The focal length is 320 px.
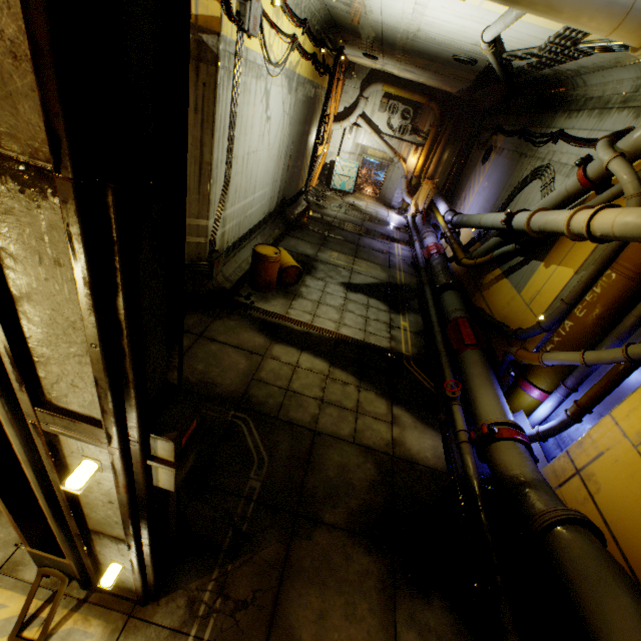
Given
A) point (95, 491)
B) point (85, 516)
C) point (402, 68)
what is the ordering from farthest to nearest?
point (402, 68)
point (85, 516)
point (95, 491)

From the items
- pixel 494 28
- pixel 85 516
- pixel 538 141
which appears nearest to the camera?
pixel 85 516

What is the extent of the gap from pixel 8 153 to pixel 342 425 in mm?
5914

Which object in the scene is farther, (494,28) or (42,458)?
(494,28)

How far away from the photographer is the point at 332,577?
13.7 feet

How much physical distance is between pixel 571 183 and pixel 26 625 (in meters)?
11.0

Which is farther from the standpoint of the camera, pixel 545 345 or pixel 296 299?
pixel 296 299

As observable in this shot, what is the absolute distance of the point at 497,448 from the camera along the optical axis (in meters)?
5.86

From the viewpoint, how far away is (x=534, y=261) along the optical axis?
8688 mm

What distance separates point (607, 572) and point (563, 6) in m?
7.01

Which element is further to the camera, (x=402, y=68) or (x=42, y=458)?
(x=402, y=68)

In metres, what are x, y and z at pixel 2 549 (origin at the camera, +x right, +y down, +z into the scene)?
(-3.56, 2.56, 3.59)

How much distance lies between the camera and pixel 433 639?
12.9 feet

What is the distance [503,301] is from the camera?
9586 mm

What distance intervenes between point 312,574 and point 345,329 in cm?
570

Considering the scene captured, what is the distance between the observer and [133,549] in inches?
105

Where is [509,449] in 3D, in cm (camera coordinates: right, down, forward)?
(338, 230, 573)

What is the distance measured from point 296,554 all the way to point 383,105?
23292mm

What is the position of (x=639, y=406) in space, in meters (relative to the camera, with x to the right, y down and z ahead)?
(4.85, 1.30, 4.88)

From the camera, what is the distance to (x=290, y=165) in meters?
13.2

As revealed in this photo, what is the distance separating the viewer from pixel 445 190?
20.0 m

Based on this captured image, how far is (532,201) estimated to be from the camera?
9758mm

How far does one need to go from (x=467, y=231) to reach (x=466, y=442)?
1098cm
